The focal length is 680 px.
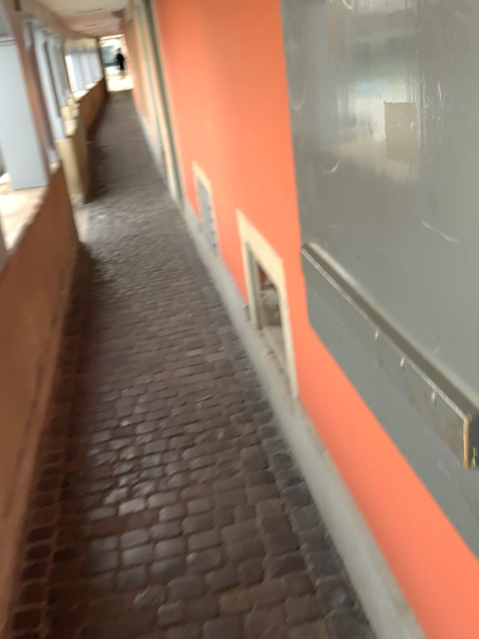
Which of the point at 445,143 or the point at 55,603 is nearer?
the point at 445,143

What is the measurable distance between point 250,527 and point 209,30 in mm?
2014

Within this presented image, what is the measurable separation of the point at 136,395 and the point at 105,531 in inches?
37.3

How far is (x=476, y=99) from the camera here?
0.66 meters

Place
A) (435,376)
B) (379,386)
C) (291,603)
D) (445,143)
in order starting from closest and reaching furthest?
1. (445,143)
2. (435,376)
3. (379,386)
4. (291,603)

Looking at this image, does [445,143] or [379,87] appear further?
[379,87]

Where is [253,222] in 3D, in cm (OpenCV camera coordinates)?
(6, -39, 270)

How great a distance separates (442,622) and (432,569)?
0.09m

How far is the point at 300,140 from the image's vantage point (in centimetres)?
149

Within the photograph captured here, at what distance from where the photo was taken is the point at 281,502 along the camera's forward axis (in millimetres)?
2306

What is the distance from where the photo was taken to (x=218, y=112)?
3.00 metres

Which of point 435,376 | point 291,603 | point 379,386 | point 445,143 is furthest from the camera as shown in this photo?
point 291,603

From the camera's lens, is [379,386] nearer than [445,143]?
No

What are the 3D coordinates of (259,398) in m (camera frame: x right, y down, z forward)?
(0.09, 0.35, 2.97)

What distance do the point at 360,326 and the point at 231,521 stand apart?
1329 millimetres

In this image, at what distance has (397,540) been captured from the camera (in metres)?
1.54

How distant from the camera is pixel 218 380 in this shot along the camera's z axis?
3.20m

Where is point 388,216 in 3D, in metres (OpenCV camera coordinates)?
(0.21, -0.15, 0.96)

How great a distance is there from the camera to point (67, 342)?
151 inches

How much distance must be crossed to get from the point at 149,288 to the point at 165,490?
2250 mm

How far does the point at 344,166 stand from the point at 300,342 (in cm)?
114

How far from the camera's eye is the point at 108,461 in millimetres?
2686

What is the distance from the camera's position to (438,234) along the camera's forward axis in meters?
0.80
